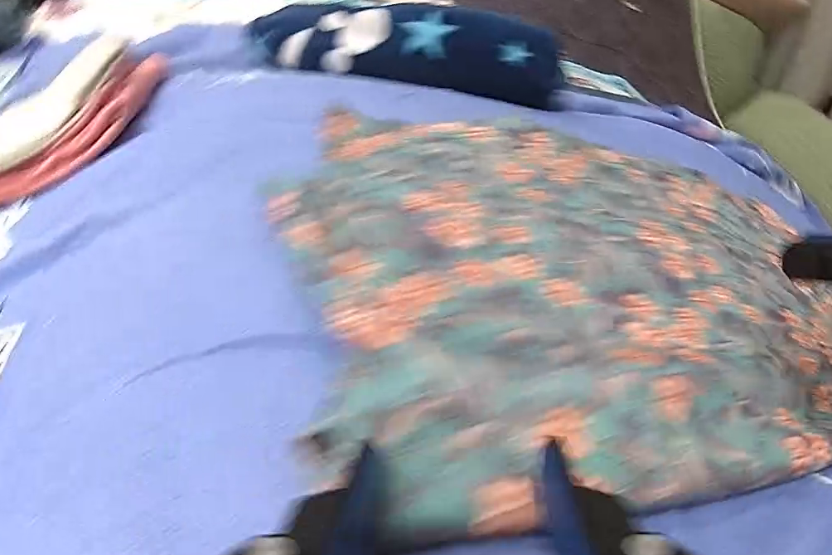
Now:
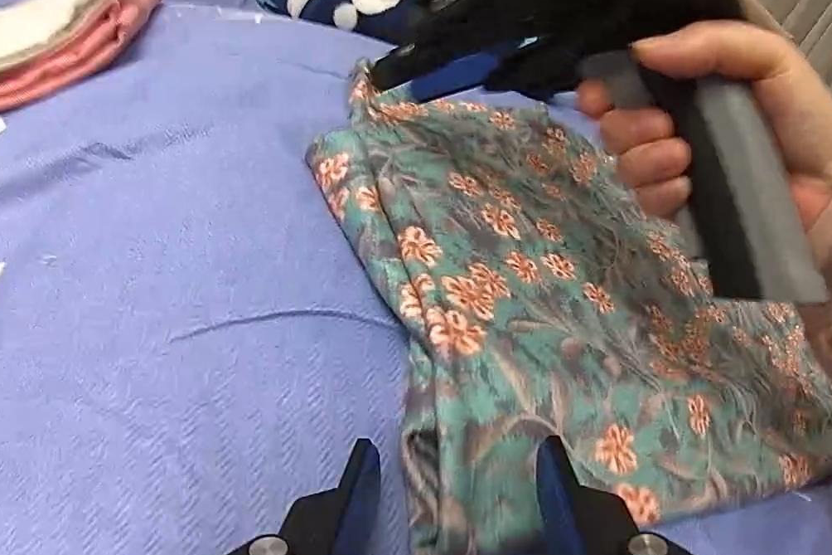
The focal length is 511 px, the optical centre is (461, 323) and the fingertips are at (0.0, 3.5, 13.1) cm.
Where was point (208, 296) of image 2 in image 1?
[173, 335]
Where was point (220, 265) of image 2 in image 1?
[185, 307]
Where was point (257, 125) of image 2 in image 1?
[229, 181]
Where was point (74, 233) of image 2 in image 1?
[75, 293]
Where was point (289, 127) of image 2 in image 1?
[259, 177]
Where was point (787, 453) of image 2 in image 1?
[800, 433]
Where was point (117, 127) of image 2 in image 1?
[115, 197]
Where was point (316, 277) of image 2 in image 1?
[260, 307]
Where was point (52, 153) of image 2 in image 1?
[62, 227]
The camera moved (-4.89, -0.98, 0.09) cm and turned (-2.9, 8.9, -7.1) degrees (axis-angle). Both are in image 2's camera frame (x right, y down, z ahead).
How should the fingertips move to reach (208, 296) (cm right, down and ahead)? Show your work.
In image 1: (173, 335)
Lens distortion: too large to triangulate
Estimated depth ≈ 14.5 cm
Right of the camera ≈ -7.9 cm
Down from the camera ≈ -0.8 cm
From the fingertips = (right, down, depth) - fingertips = (-7.9, -0.8, 14.5) - (0.0, 3.5, 13.1) = (-7.9, -4.3, 1.4) cm
Is that point where the fingertips would close? no
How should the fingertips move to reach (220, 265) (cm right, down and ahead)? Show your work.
In image 1: (185, 307)
Lens distortion: too large to triangulate
Estimated depth ≈ 15.5 cm
Right of the camera ≈ -8.0 cm
Down from the camera ≈ -1.9 cm
From the fingertips = (right, down, depth) - fingertips = (-8.0, -1.9, 15.5) - (0.0, 3.5, 13.1) = (-8.0, -5.4, 2.4) cm
Is that point where the fingertips would close? no
